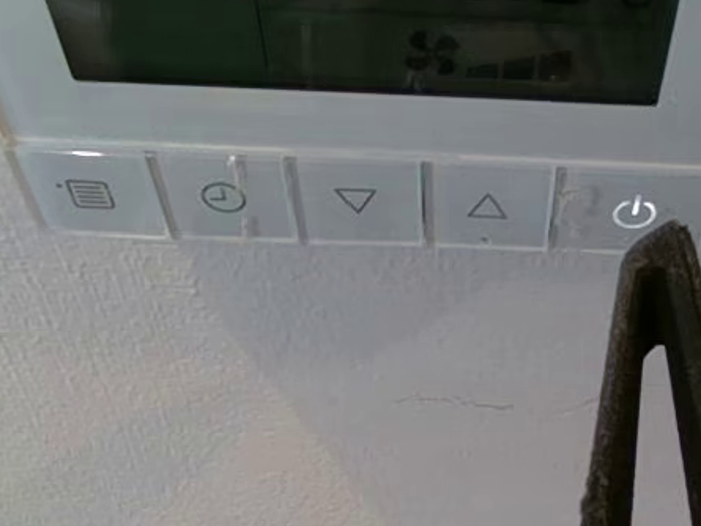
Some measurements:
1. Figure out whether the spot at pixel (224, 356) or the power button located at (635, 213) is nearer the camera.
the power button located at (635, 213)
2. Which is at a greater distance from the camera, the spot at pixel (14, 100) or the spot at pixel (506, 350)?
the spot at pixel (506, 350)
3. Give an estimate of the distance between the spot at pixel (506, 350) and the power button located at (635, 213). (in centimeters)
5.8 cm
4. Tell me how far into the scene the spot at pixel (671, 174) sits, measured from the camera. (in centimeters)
11.3 cm
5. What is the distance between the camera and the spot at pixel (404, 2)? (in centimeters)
10.0 cm
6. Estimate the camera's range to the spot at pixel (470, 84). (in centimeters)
10.7 cm
